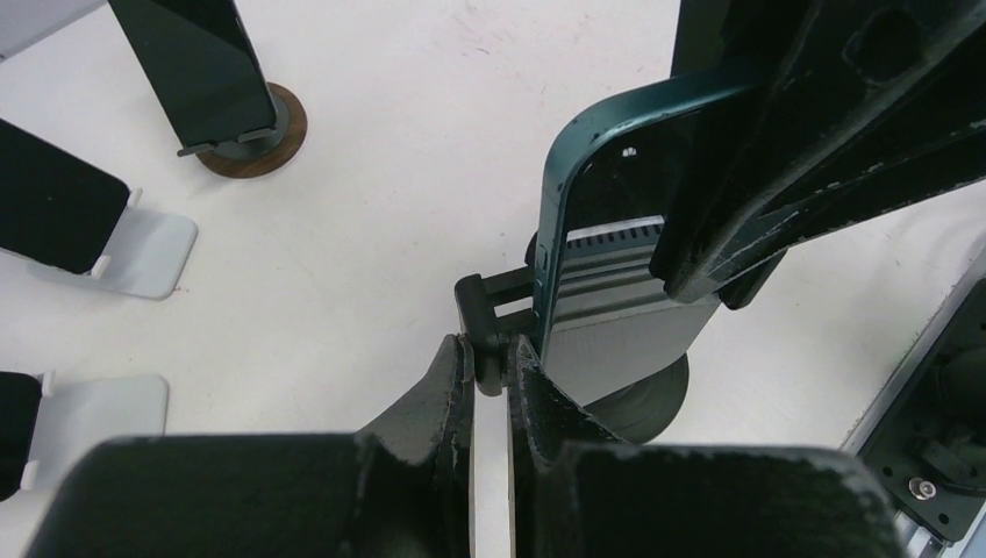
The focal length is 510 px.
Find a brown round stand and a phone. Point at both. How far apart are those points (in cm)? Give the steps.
Brown round stand: at (227, 167), depth: about 39.8 cm
Phone: at (186, 34), depth: about 32.4 cm
Offset across the image: about 7.1 cm
Depth offset = 39.8 - 32.4 = 7.4 cm
Distance = sqrt(offset across the image^2 + depth offset^2) = sqrt(7.1^2 + 7.4^2) = 10.3 cm
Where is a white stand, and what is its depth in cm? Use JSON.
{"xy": [138, 266], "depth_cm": 36.8}
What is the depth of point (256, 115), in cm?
35.3
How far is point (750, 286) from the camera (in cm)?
13.6
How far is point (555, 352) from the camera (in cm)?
14.6
